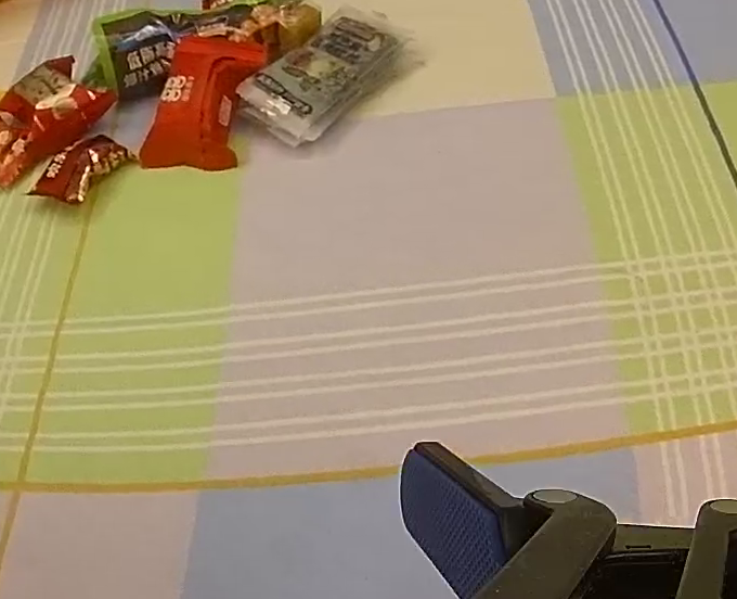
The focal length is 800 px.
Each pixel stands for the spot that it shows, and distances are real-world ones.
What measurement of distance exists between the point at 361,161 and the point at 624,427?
16.6 centimetres

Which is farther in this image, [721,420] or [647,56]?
[647,56]

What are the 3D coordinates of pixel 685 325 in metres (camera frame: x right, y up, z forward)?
(0.123, -0.011, 0.296)

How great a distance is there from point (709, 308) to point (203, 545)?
20.7cm

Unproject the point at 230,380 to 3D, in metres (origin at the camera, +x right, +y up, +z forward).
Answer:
(-0.051, -0.031, 0.302)

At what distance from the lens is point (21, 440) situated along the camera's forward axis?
0.293 metres

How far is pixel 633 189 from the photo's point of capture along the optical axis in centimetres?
33.7

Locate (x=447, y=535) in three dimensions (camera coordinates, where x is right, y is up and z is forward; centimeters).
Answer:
(1.3, -3.5, 11.7)

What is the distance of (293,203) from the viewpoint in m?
0.352

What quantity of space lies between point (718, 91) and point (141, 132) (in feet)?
0.951

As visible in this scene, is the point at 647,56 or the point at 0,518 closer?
the point at 0,518

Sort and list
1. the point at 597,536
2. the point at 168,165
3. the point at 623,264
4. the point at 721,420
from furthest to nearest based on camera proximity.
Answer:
1. the point at 168,165
2. the point at 623,264
3. the point at 721,420
4. the point at 597,536

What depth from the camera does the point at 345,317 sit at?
315 millimetres

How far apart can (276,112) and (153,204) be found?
0.071 meters

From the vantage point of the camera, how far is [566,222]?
0.330 meters

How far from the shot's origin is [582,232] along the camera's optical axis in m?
0.327

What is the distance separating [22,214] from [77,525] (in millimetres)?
168

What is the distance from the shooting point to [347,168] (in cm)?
36.0

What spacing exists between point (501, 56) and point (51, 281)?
24.4 centimetres

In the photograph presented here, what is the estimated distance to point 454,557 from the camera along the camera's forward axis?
0.114m

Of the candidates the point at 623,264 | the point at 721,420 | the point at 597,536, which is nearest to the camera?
the point at 597,536

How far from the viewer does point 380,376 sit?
0.298m

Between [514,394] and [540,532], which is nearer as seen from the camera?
[540,532]
